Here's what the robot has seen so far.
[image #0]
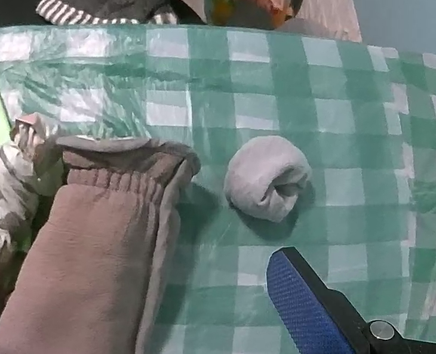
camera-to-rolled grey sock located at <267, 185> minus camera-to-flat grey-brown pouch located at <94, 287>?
Relative to the camera, the rolled grey sock located at <267, 185> is deeper than the flat grey-brown pouch located at <94, 287> by 0.047 m.
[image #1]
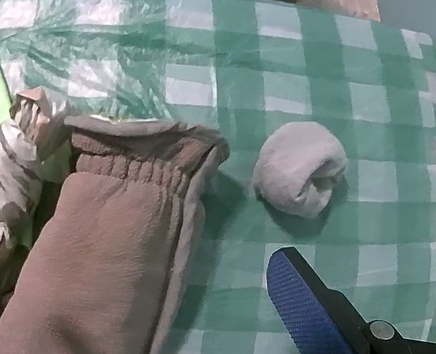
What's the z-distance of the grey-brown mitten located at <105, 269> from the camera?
The estimated depth of the grey-brown mitten located at <105, 269> from the camera is 0.154 m.
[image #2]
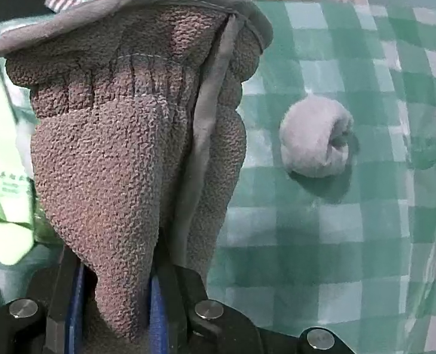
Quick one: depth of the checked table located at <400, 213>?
In camera coordinates, the checked table located at <400, 213> has a depth of 0.271 m.
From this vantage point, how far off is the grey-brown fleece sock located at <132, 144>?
The z-distance from the camera to the grey-brown fleece sock located at <132, 144> is 0.089 m.
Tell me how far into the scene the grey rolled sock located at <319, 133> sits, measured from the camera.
The grey rolled sock located at <319, 133> is at a depth of 0.236 m.
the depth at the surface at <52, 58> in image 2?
The distance between the lens and the surface at <52, 58> in image 2 is 0.088 m.
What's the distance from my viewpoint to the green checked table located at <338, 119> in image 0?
The camera is separated from the green checked table located at <338, 119> in image 0 by 0.298 m.
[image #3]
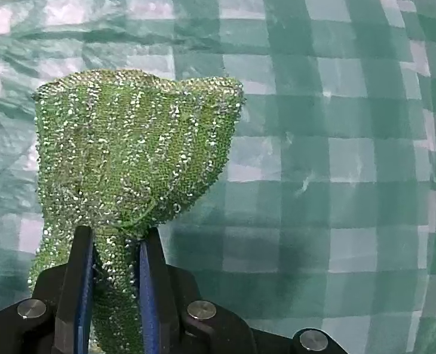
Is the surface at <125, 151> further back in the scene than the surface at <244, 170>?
No
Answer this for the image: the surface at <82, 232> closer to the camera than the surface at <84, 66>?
Yes
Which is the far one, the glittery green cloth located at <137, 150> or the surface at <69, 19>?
Looking at the glittery green cloth located at <137, 150> and the surface at <69, 19>, the one further back is the surface at <69, 19>.
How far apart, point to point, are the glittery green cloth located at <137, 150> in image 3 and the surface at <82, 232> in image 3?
A straight line from the glittery green cloth located at <137, 150> in image 3 to the surface at <82, 232> in image 3 would be 0.032 m long.
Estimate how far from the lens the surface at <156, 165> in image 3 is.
The range from the camera to the surface at <156, 165> in image 3 is 0.116 m.
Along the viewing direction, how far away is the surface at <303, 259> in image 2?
The distance between the lens and the surface at <303, 259> in image 2 is 0.265 m.
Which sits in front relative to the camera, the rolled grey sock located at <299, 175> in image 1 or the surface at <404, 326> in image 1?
Of the two, the rolled grey sock located at <299, 175> in image 1 and the surface at <404, 326> in image 1, the one nearest the camera is the rolled grey sock located at <299, 175> in image 1.
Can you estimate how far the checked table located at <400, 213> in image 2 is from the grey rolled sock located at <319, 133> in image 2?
The checked table located at <400, 213> in image 2 lies at a distance from the grey rolled sock located at <319, 133> in image 2 of about 0.106 m.
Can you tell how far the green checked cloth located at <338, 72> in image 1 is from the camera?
Measured from the camera, the green checked cloth located at <338, 72> in image 1 is 0.267 m away.
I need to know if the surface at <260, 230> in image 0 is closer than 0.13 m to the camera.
No
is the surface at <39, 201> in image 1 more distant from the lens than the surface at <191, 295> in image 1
No
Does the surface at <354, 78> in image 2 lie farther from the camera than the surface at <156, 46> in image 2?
Yes
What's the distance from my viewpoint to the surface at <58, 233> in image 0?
The scene depth at the surface at <58, 233> in image 0 is 0.180 m.
